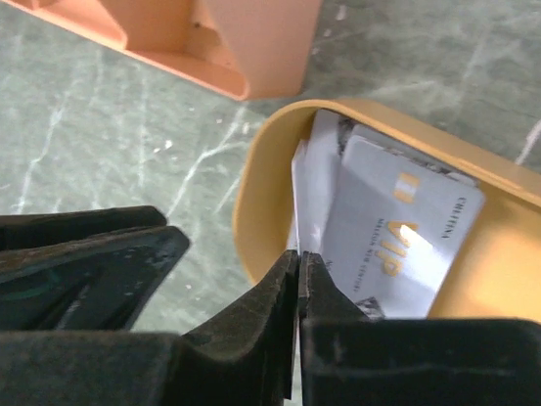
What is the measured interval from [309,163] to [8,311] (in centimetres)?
12.6

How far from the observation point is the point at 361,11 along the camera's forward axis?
0.622ft

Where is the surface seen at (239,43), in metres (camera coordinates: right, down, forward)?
(-0.012, -0.062, 0.168)

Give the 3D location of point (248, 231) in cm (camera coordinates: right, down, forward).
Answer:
(-1.0, 1.4, 21.0)

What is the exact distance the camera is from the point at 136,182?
0.319 meters

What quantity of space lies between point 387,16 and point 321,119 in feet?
0.177

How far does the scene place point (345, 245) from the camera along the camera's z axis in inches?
7.37

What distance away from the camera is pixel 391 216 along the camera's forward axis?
171mm

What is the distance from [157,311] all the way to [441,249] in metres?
0.250

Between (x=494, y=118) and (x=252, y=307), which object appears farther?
(x=494, y=118)

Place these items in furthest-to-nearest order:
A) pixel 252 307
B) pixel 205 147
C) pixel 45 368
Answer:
pixel 205 147, pixel 252 307, pixel 45 368

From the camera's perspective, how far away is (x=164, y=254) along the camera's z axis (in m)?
0.172

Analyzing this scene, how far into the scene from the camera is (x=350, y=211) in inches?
7.16

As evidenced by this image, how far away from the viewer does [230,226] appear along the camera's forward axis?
0.897 feet

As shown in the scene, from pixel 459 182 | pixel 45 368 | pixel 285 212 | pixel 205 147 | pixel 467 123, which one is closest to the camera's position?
pixel 45 368

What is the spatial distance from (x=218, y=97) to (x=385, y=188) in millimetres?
126

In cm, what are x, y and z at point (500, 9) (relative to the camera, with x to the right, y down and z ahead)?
(8.9, -7.5, 15.6)

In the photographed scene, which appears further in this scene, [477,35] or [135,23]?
[135,23]

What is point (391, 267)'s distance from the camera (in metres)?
0.177

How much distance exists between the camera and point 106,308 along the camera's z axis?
0.534 feet

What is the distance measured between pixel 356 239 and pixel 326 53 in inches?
3.61

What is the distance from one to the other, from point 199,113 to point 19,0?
0.423ft

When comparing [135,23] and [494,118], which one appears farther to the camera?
[135,23]
